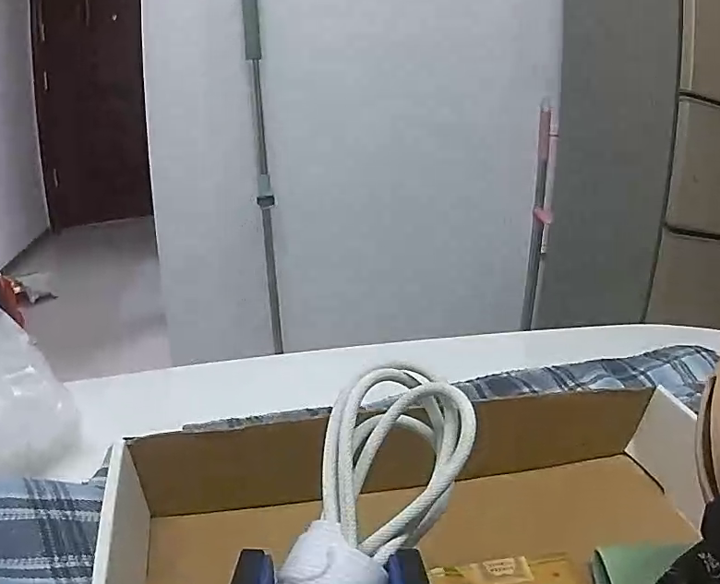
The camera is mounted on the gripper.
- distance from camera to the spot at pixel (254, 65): 45 inches
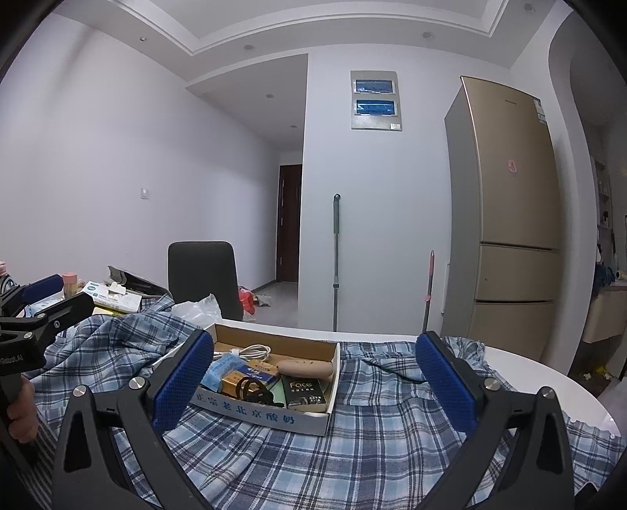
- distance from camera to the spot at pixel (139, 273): 62 inches
